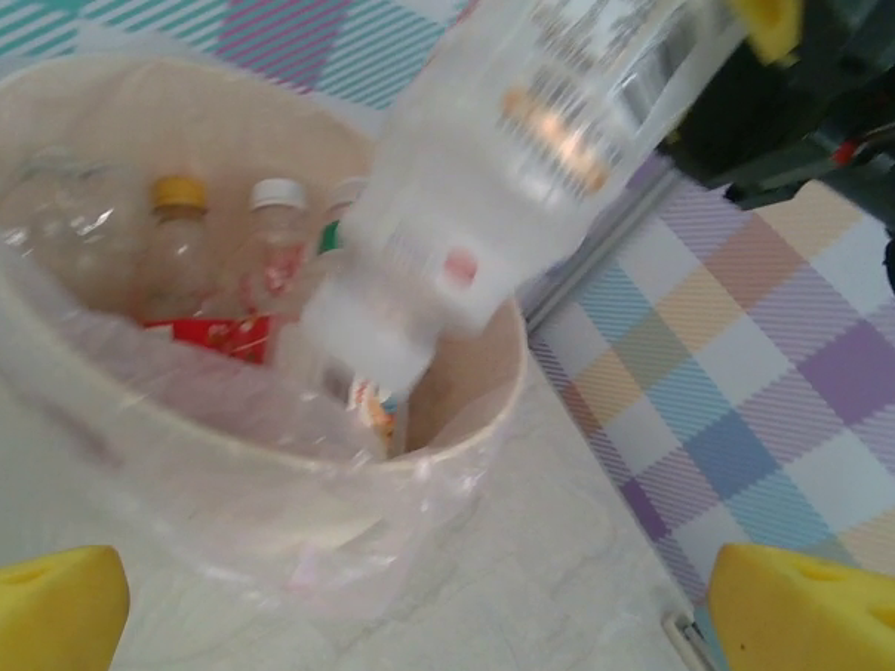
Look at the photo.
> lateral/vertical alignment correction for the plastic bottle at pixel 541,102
3.0 centimeters right / 6.6 centimeters up.
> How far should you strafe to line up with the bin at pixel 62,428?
11.2 centimeters left.
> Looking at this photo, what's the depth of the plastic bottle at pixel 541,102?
13.9 centimeters.
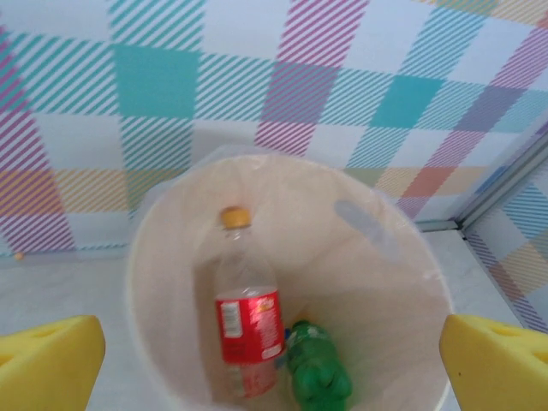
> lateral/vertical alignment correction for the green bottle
5.4 centimeters right / 24.2 centimeters down.
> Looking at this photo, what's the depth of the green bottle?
34.2 centimeters.
